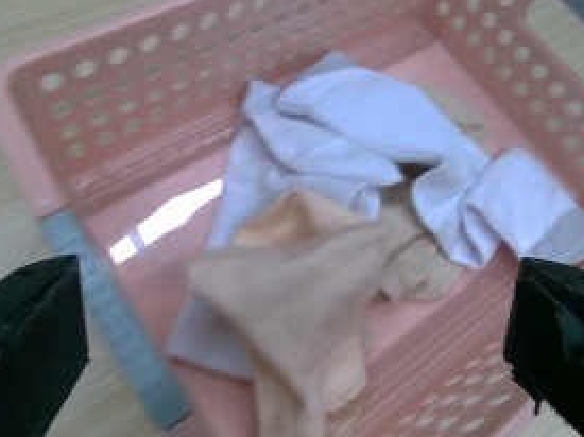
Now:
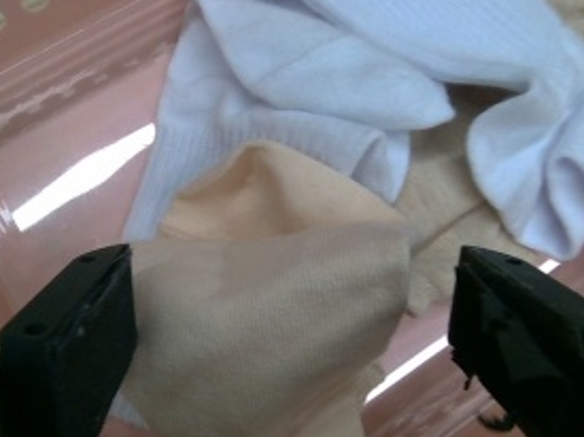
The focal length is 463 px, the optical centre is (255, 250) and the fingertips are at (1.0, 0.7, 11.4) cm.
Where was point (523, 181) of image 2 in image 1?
[448, 218]
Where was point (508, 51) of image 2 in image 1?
[430, 146]
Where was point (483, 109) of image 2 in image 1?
[418, 175]
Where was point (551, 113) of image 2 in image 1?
[457, 178]
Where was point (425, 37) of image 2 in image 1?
[383, 138]
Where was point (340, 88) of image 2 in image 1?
[338, 163]
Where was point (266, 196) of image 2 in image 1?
[298, 223]
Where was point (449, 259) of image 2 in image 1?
[409, 266]
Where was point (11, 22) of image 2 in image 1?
[140, 126]
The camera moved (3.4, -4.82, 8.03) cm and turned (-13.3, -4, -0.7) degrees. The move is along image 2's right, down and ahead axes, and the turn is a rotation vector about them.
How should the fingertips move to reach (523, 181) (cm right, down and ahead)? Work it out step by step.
Match in image 1: (448, 218)
Lens distortion: small
Without the rotation = (448, 218) rotated by (13.3, 4, 0.7) degrees = (498, 106)
Parallax in y = 106 - 181 = -75 px
Pixels from centre = 106 - 250 = -144 px
Depth = (focal length * move down - pixels from centre * move ahead) / parallax = (463 * (-4.82) - (-144) * 8.03) / (-75) = (-2231.66 - (-1156.32)) / (-75) = -1075.34 / (-75) = 14.3 cm
Right of the camera = (x - centre x) * depth / focal length = (523 - 255) * 14.3 / 463 = 8.3 cm
Down from the camera = (y - centre y) * depth / focal length = (181 - 250) * 14.3 / 463 = -2.1 cm
Offset = (right, down, depth) - fingertips = (8.3, -2.1, 14.3) - (1.0, 0.7, 11.4) = (7.3, -2.8, 2.9) cm
If I closed now, would that point be between the fingertips? no
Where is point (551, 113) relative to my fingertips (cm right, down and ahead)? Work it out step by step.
Match in image 1: (457, 178)
Lens distortion: small
Without the rotation = (457, 178) rotated by (13.3, 4, 0.7) degrees = (514, 60)
Parallax in y = 60 - 113 = -53 px
Pixels from centre = 60 - 250 = -190 px
Depth = (focal length * move down - pixels from centre * move ahead) / parallax = (463 * (-4.82) - (-190) * 8.03) / (-53) = (-2231.66 - (-1525.7)) / (-53) = -705.96 / (-53) = 13.3 cm
Right of the camera = (x - centre x) * depth / focal length = (551 - 255) * 13.3 / 463 = 8.5 cm
Down from the camera = (y - centre y) * depth / focal length = (113 - 250) * 13.3 / 463 = -3.9 cm
Offset = (right, down, depth) - fingertips = (8.5, -3.9, 13.3) - (1.0, 0.7, 11.4) = (7.5, -4.6, 1.9) cm
If I closed now, would that point be between the fingertips? no
